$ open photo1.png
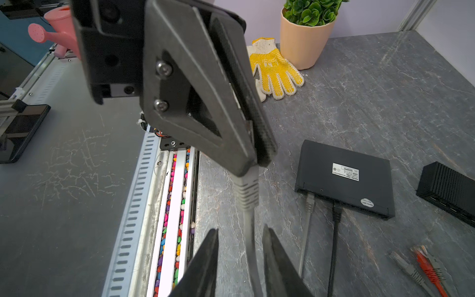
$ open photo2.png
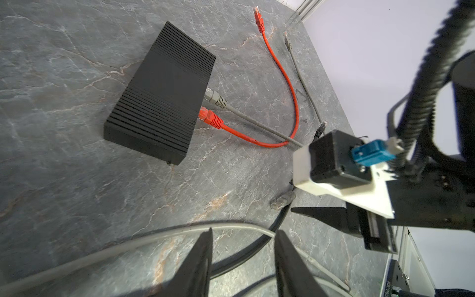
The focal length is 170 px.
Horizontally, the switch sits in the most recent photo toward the left.
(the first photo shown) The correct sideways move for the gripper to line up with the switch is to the right.
